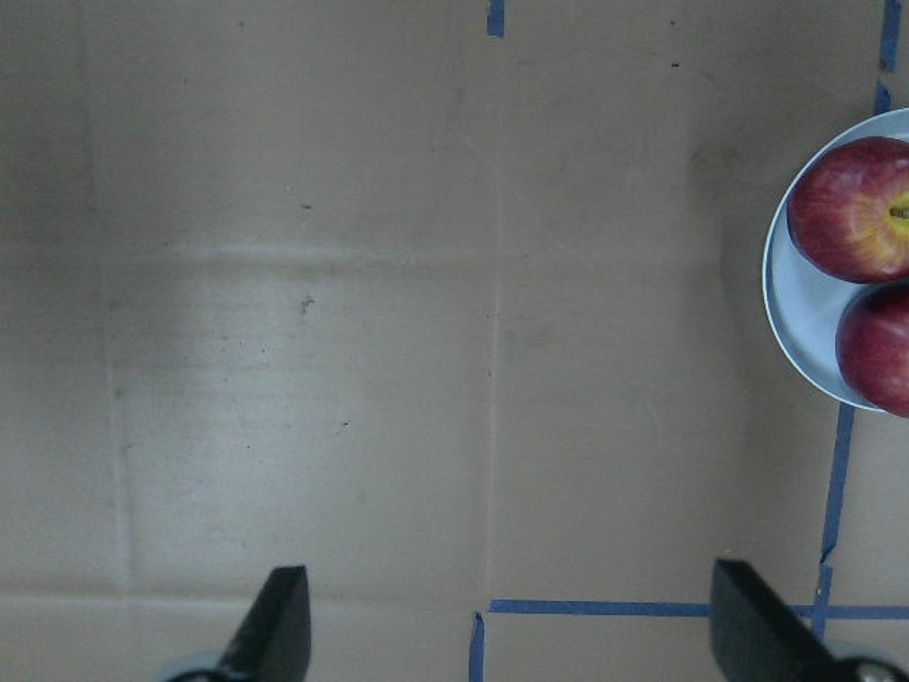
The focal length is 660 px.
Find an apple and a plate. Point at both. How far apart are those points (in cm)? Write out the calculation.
Apple: pixel (847, 209), depth ≈ 34.2 cm
Plate: pixel (806, 301), depth ≈ 41.2 cm
Difference across the image ≈ 4.7 cm
Depth difference = 41.2 − 34.2 = 7.0 cm
Total distance = √(difference across the image² + depth difference²) = √(4.7² + 7.0²) = 8.4 cm
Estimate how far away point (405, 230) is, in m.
0.41
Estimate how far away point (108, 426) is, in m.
0.43
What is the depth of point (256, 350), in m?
0.42
